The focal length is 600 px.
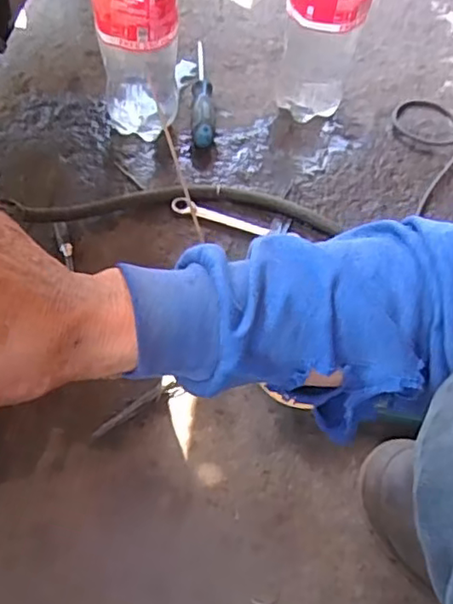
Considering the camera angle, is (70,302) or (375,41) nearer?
(70,302)

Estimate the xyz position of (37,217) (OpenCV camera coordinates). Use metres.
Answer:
(-0.209, -0.092, 0.647)

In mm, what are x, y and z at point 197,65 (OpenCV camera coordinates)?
(-46, -348, 890)

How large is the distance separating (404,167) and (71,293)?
64.4cm

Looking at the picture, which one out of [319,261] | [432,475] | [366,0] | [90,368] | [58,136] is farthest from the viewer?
[58,136]

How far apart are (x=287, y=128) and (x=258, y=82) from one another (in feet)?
0.350

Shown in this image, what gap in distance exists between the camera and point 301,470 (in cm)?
60.7

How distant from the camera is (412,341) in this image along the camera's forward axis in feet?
0.993

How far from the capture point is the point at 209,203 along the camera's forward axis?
0.757 metres

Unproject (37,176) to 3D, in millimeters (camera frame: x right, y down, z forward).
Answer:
(-244, -160, 756)

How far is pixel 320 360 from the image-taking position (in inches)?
11.64

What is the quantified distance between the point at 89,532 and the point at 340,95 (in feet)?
2.296

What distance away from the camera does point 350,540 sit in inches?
22.60

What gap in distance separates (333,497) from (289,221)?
12.84 inches

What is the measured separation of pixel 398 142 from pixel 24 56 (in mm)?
551

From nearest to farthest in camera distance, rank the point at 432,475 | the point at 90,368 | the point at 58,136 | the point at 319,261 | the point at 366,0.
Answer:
the point at 432,475 → the point at 90,368 → the point at 319,261 → the point at 366,0 → the point at 58,136

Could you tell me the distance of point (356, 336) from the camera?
0.985 feet

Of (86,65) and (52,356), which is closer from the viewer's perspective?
(52,356)

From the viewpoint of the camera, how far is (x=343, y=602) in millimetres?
545

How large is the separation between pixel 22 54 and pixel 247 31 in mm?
344

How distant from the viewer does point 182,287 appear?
28.7cm

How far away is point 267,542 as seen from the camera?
0.570 meters

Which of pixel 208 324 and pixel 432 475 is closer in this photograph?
pixel 432 475
